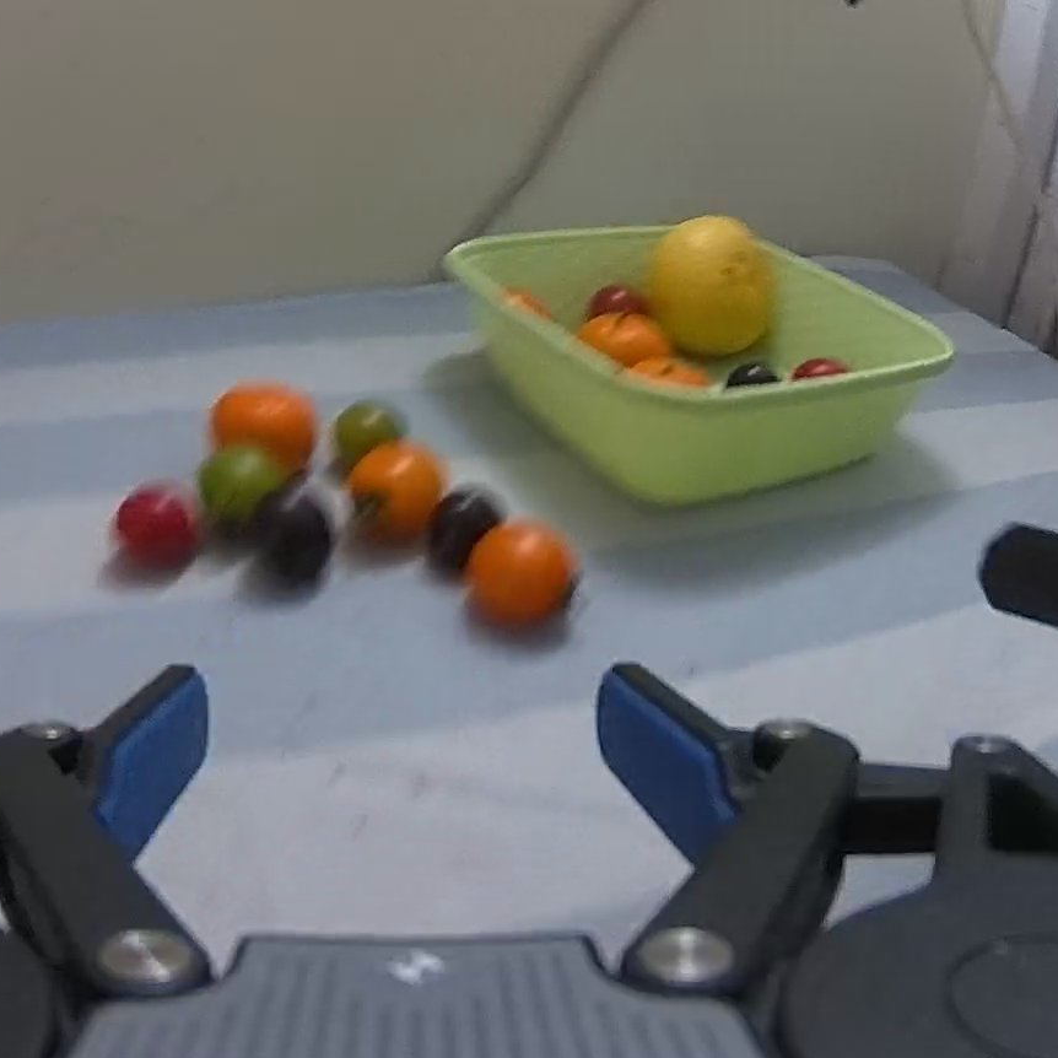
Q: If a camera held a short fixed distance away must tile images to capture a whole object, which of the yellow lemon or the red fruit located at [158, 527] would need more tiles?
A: The yellow lemon.
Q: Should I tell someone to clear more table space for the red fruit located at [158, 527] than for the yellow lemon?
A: No.
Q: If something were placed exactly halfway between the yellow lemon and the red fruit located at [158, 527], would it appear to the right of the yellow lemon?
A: No.
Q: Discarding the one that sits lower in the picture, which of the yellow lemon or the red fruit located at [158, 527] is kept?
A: The yellow lemon.
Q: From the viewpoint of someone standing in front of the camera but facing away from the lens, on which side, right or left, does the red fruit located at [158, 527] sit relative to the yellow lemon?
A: Left.
